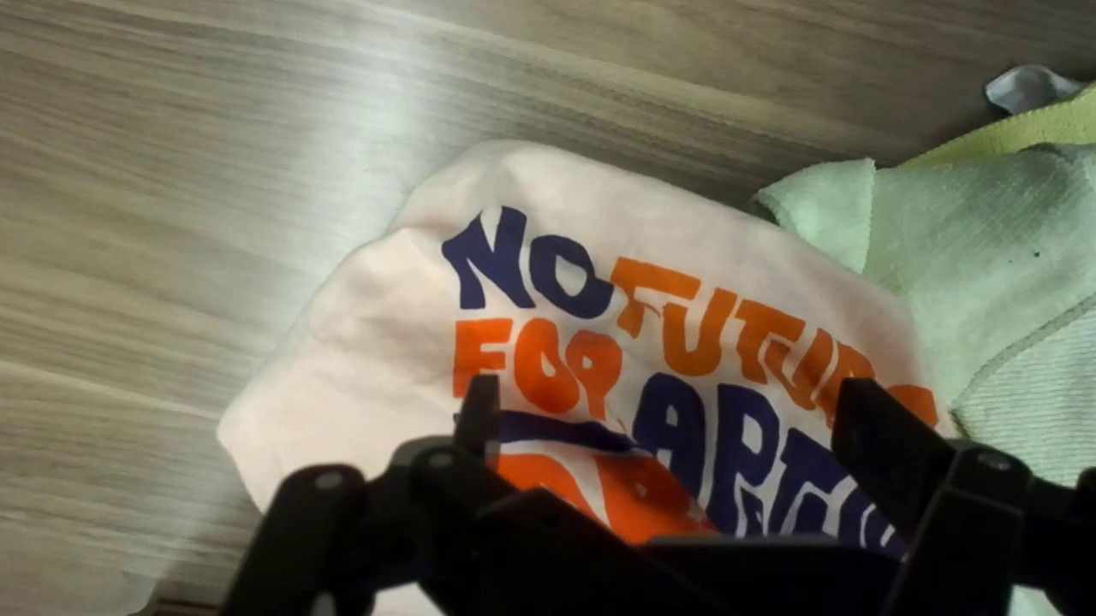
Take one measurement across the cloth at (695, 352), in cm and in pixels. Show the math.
Real size ≈ 21.4 cm
Opposite edges: (300, 316), (921, 374)
Apparent size = √((921 − 300)² + (374 − 316)²) = 624 px
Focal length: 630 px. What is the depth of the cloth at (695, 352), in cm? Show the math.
Depth = focal length × real size ÷ apparent size = 630 × 21.4 ÷ 624 = 21.6 cm
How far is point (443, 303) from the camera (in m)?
0.212
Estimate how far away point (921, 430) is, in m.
0.128
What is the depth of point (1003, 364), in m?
0.223
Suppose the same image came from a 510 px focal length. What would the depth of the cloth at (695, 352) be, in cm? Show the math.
Depth = focal length × real size ÷ apparent size = 510 × 21.4 ÷ 624 = 17.5 cm
